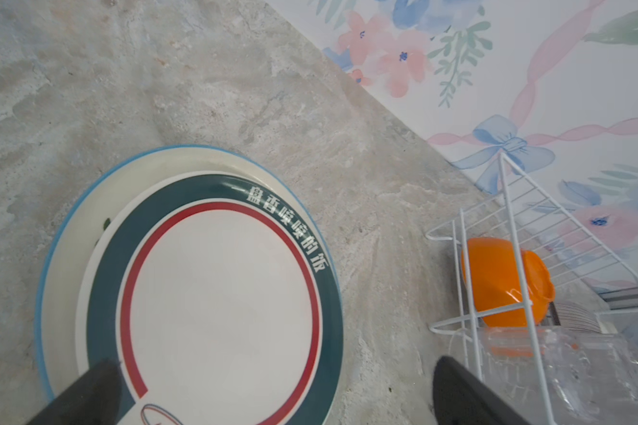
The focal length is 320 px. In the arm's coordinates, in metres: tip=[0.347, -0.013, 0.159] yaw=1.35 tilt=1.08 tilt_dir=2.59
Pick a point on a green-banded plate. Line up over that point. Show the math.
Green-banded plate: pixel (223, 318)
Where the gripper would land: (167, 384)
Error right in the image ~ 0.032 m
Error up in the image ~ 0.036 m
Image right, in the arm's axes = (cos(yaw), sin(yaw)) = (cos(1.35), sin(1.35)) = (0.219, 0.976)
Image up, in the arm's axes = (-sin(yaw), cos(yaw)) = (-0.976, 0.219)
Move = error right * image right + error up * image up = 0.032 * (0.219, 0.976) + 0.036 * (-0.976, 0.219) = (-0.028, 0.039) m
Goal = tip + move = (0.347, -0.013) + (-0.028, 0.039) = (0.319, 0.026) m
Length of the move = sqrt((-0.028)**2 + 0.039**2) = 0.048 m
Lined up already (within 0.02 m)? 0.048 >= 0.02, so no
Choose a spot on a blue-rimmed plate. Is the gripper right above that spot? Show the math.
Blue-rimmed plate: pixel (60, 274)
Where the gripper would land: (167, 384)
Error right in the image ~ -0.064 m
Error up in the image ~ 0.047 m
Image right, in the arm's axes = (cos(yaw), sin(yaw)) = (cos(1.35), sin(1.35)) = (0.219, 0.976)
Image up, in the arm's axes = (-sin(yaw), cos(yaw)) = (-0.976, 0.219)
Move = error right * image right + error up * image up = -0.064 * (0.219, 0.976) + 0.047 * (-0.976, 0.219) = (-0.060, -0.052) m
Goal = tip + move = (0.347, -0.013) + (-0.060, -0.052) = (0.287, -0.065) m
Length of the move = sqrt((-0.060)**2 + (-0.052)**2) = 0.079 m
Lined up (within 0.02 m)? 0.079 >= 0.02, so no
